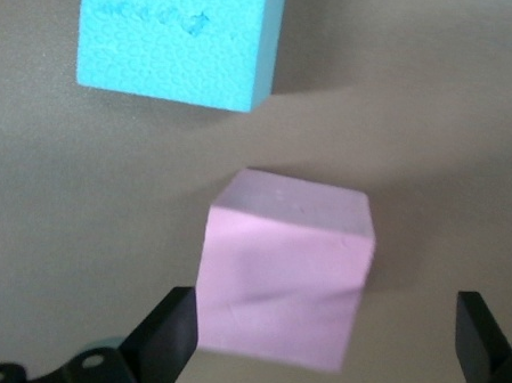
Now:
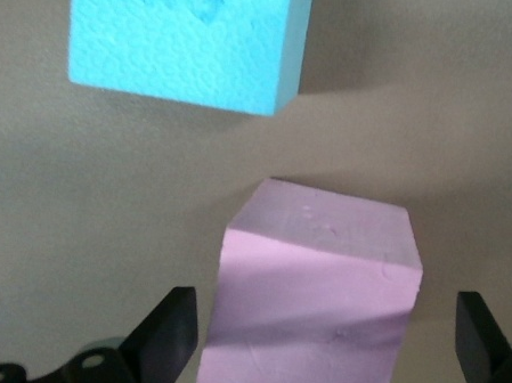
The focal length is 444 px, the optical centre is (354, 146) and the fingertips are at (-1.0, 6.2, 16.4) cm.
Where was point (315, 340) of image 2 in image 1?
[286, 300]
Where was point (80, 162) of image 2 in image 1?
[74, 155]
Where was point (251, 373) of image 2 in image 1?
[232, 329]
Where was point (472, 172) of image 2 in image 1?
[422, 161]
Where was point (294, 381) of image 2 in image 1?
[269, 335]
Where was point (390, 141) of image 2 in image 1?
[351, 135]
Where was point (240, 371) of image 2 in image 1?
[222, 327]
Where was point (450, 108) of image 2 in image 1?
[403, 106]
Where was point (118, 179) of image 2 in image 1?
[109, 170]
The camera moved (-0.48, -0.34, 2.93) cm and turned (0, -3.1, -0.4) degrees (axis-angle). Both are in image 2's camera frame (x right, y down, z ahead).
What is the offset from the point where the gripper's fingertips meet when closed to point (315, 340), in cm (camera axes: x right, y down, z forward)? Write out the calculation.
In image 1: (286, 300)
Lens distortion: small
Without the rotation = (286, 300) rotated by (0, 3.1, 0.4) degrees = (309, 299)
Disparity in y = 299 − 340 = -41 px
Pixels from centre = 299 − 146 = 153 px
Depth = (focal length × move down − pixels from centre × move ahead) / disparity = (444 × (-0.34) − 153 × 2.93) / (-41) = (-150.96 − 448.29) / (-41) = -599.25 / (-41) = 14.6 cm
Right of the camera = (x − centre x) × depth / focal length = (315 − 354) × 14.6 / 444 = -1.3 cm
Down from the camera = (y − centre y) × depth / focal length = (340 − 146) × 14.6 / 444 = 6.4 cm
From the fingertips = (right, down, depth) − fingertips = (-1.3, 6.4, 14.6) − (-1.0, 6.2, 16.4) = (-0.3, 0.2, -1.8) cm
Is that point where the fingertips would close? yes
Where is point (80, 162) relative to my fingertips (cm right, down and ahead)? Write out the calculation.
In image 1: (74, 155)
Lens distortion: small
Without the rotation = (74, 155) rotated by (0, 3.1, 0.4) degrees = (106, 153)
Disparity in x = 106 − 80 = 26 px
Pixels from centre = 106 − 354 = -248 px
Depth = (focal length × move right − pixels from centre × move ahead) / disparity = (444 × (-0.48) − (-248) × 2.93) / 26 = (-213.12 − (-726.64)) / 26 = 513.52 / 26 = 19.8 cm
Right of the camera ≈ -12.4 cm
Down from the camera ≈ 0.7 cm
From the fingertips = (right, down, depth) − fingertips = (-12.4, 0.7, 19.8) − (-1.0, 6.2, 16.4) = (-11.4, -5.5, 3.4) cm
Is that point where the fingertips would close? no
